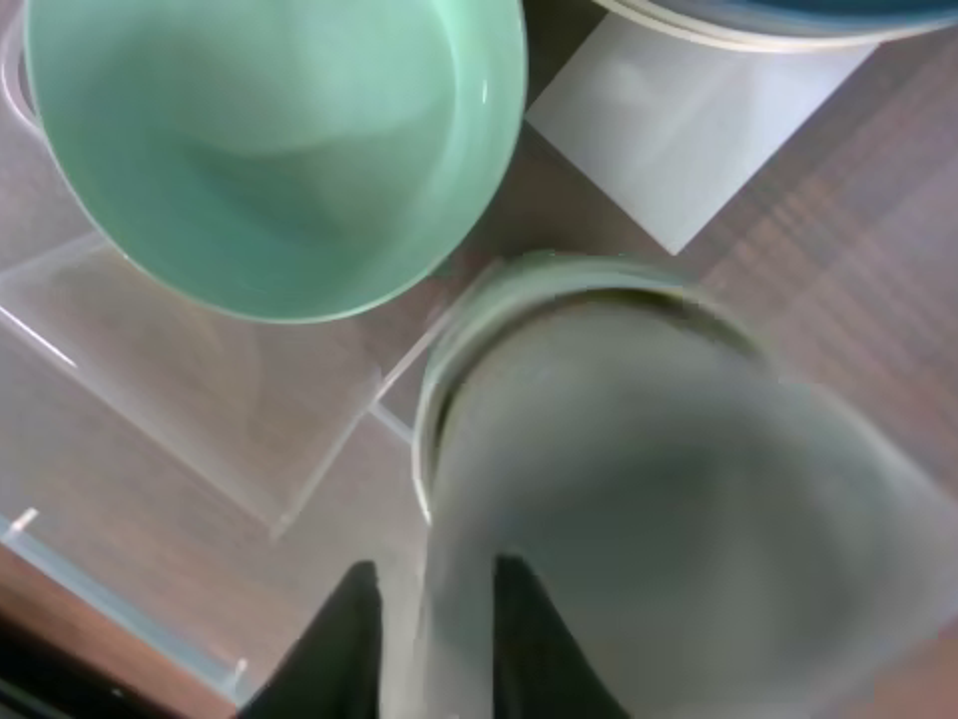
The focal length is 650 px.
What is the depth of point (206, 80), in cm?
19.4
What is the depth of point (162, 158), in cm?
18.8
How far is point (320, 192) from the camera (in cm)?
20.5
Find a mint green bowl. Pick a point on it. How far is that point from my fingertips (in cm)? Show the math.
Where the fingertips would meet: at (419, 595), depth ≈ 9.5 cm
Mint green bowl: at (270, 148), depth ≈ 20.1 cm
Forward = object depth − fingertip depth = 20.1 − 9.5 = 10.6 cm
Right of the fingertips ≈ -4.7 cm
Down from the fingertips ≈ -10.0 cm
Distance = √(forward² + right² + down²) = √(10.6² + (-4.7)² + (-10.0)²) = 15.3 cm
